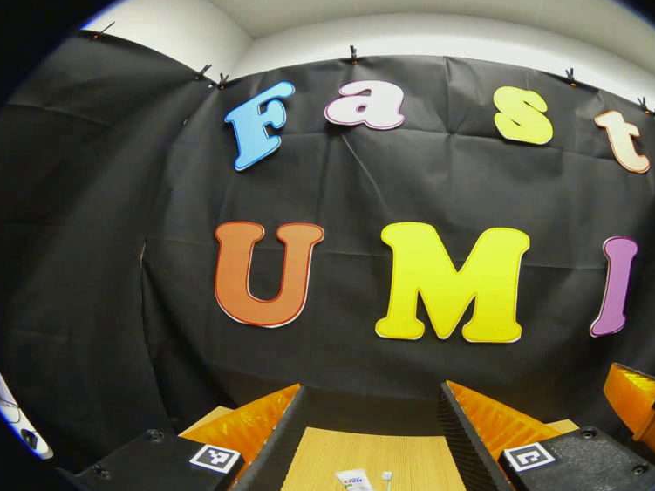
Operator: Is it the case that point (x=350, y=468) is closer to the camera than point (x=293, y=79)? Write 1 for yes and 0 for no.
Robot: 1
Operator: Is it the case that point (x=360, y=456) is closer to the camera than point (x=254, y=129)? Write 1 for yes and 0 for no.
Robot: 1
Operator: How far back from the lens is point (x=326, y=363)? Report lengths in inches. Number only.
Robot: 22.3
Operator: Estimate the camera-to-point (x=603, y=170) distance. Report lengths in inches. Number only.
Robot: 17.7
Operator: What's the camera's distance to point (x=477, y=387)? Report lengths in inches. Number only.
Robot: 18.7
